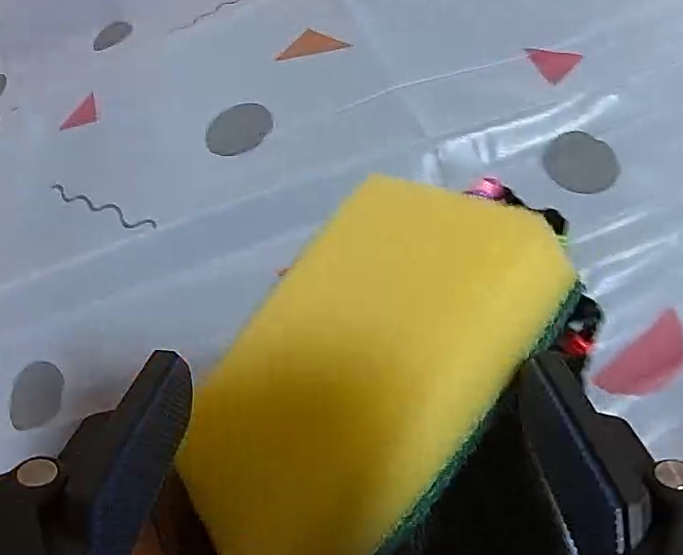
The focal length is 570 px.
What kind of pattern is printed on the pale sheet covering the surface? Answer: Scattered geometric shapes and squiggles
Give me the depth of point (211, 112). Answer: about 250 mm
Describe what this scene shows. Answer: A yellow sponge with a green underside is between two dark gripper fingers, above a shiny, pale covering printed with colored shapes. Partly hidden behind the sponge is something black with small pink, red and green parts.
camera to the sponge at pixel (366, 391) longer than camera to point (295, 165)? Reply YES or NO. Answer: NO
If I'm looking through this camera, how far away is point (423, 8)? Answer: about 254 mm
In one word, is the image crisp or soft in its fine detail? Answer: Soft
